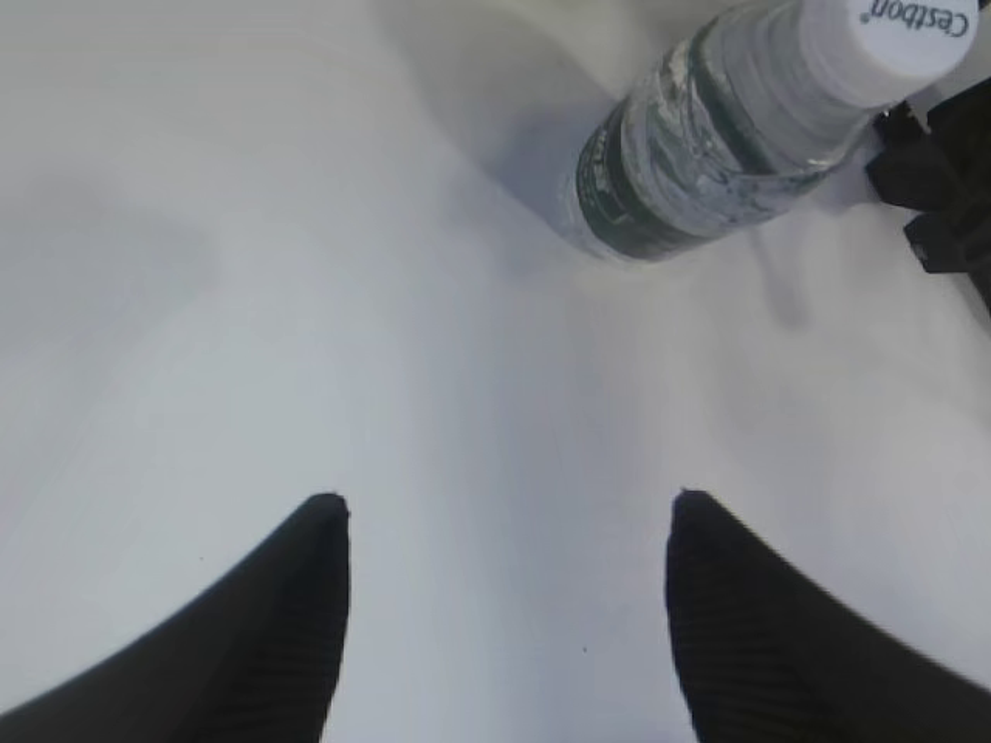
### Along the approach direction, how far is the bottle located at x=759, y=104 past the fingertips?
Roughly 0.089m

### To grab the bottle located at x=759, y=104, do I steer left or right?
Right

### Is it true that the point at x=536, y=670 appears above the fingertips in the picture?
No

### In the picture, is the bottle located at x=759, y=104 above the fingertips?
Yes

